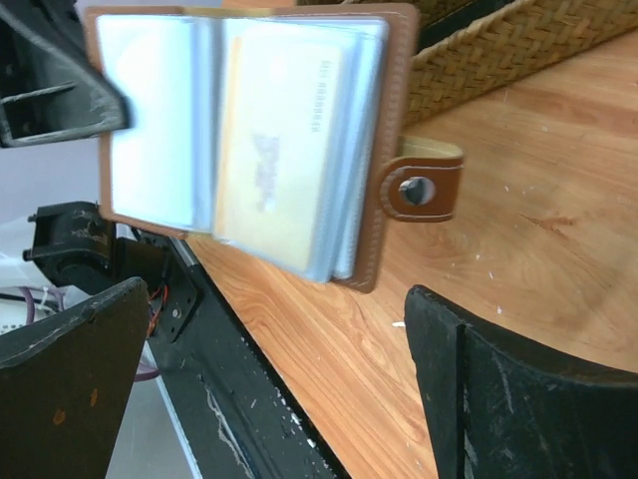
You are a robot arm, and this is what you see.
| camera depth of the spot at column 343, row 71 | 14.9 cm |
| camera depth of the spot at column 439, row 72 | 27.1 cm |
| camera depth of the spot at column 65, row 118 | 21.2 cm |
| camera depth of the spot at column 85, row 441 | 10.0 cm |
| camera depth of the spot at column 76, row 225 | 42.4 cm |
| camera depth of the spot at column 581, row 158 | 24.3 cm |
